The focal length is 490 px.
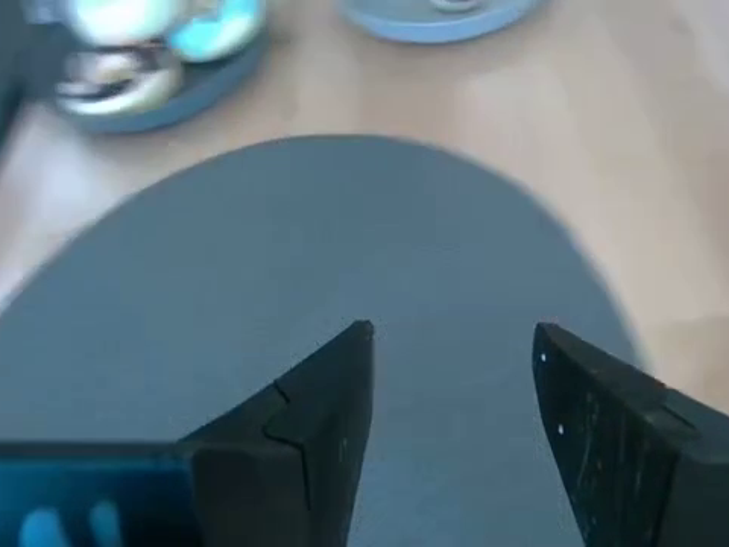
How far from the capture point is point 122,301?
0.298 m

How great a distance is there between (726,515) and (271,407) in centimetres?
5.5

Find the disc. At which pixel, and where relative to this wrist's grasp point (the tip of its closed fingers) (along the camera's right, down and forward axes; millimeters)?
(306, 228), offset (-55, -45, 190)

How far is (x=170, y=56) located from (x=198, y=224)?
159 mm

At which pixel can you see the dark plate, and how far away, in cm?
[196, 96], 36.8 cm

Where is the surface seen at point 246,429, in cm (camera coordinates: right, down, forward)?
(-1.4, 1.9, 6.2)

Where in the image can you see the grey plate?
[442,15]

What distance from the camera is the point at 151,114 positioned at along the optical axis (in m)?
0.366

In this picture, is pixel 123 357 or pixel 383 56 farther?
pixel 383 56

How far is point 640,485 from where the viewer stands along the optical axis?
6.3 centimetres

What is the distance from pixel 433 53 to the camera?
35.8 centimetres

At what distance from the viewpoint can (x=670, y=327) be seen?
22.2 cm

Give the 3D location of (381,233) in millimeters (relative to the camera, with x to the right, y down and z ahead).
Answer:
(11, -23, 284)

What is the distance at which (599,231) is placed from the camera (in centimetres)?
25.6

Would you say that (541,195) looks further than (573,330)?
Yes

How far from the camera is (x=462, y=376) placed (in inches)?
9.13

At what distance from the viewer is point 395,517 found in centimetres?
20.8

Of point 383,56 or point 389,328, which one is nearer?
point 389,328

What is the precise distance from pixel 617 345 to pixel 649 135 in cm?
14.2

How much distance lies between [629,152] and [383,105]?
164mm
